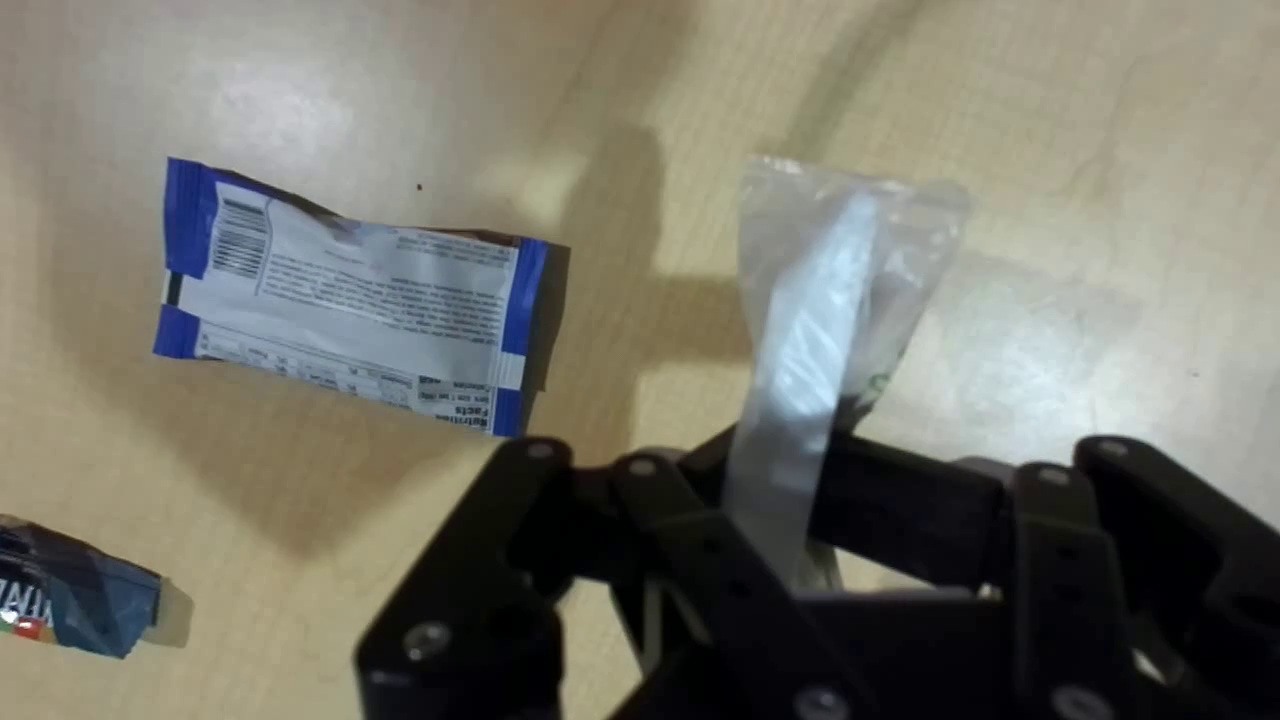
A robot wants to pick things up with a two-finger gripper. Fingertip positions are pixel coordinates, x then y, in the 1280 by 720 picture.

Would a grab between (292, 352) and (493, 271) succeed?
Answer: No

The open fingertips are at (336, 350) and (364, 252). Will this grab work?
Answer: No

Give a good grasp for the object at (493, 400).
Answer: [[332, 410], [365, 188]]

